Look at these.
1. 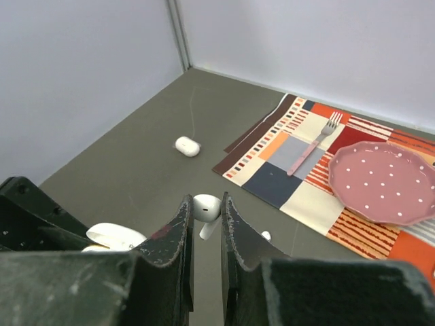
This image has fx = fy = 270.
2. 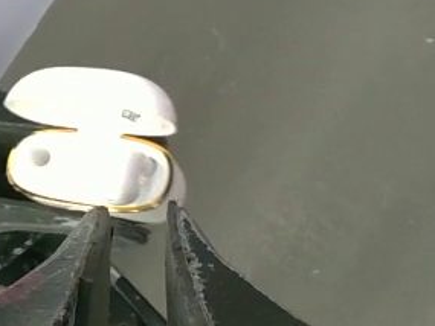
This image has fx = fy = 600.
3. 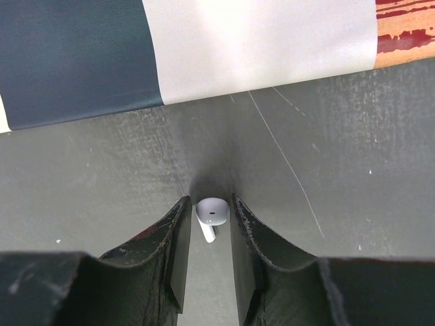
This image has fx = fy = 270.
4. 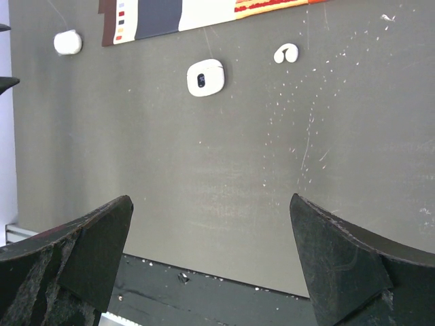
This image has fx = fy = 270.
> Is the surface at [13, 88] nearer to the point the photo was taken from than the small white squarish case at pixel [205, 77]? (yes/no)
no
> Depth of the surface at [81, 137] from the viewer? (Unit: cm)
51.9 cm from the camera.
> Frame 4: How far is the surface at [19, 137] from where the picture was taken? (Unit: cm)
Estimated at 64.1 cm.
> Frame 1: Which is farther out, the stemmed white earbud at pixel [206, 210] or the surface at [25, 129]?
That's the surface at [25, 129].
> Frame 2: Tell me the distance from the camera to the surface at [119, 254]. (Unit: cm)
51.6 cm, roughly.
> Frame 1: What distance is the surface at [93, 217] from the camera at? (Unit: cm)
Close to 55.4 cm.
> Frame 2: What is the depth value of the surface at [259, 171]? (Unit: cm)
The surface at [259, 171] sits about 47.6 cm away.
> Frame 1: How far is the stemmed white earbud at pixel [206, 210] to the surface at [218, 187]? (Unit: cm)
I'd say 44.5 cm.
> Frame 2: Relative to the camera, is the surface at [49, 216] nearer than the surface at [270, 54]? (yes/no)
yes
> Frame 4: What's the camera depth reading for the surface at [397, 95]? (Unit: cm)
That's 26.6 cm.
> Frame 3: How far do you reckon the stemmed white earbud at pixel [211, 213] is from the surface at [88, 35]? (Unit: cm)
About 10.6 cm.
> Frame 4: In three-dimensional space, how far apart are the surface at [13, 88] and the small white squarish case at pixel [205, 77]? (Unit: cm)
57.4 cm
